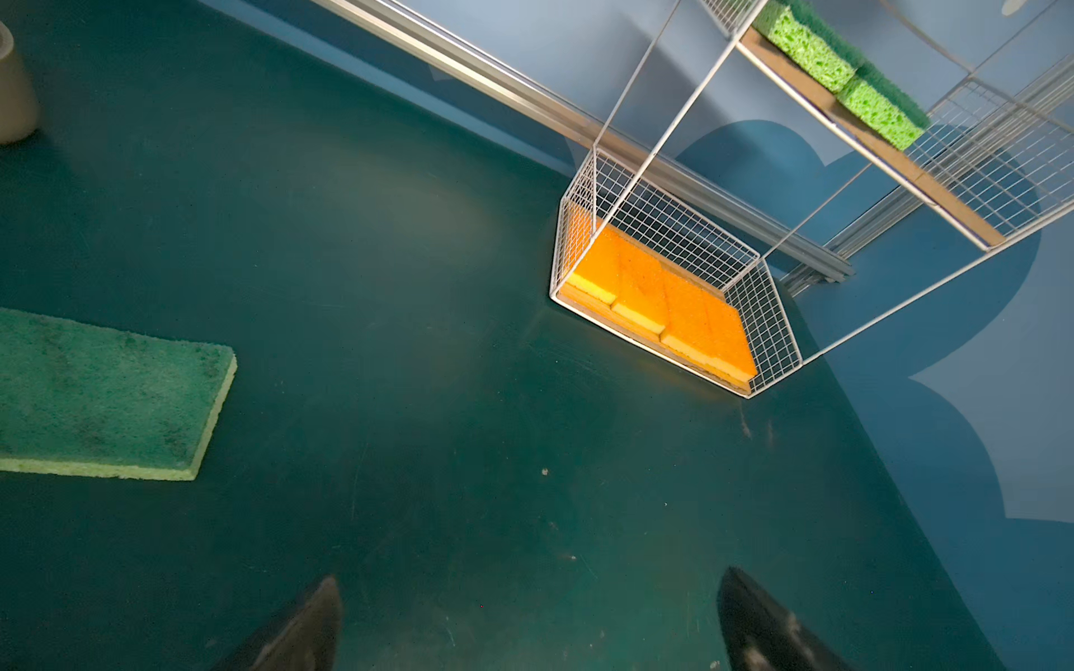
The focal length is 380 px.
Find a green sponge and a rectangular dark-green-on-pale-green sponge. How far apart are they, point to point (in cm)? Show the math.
Green sponge: at (870, 96), depth ~ 24.6 cm
Rectangular dark-green-on-pale-green sponge: at (109, 399), depth ~ 18.5 cm
Difference in the image plane ~ 46.8 cm
Depth difference = 24.6 - 18.5 = 6.1 cm
Distance = sqrt(difference in the image plane**2 + depth difference**2) = sqrt(46.8**2 + 6.1**2) = 47.2 cm
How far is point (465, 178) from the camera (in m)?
0.42
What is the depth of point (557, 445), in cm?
30.6
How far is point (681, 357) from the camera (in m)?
0.43
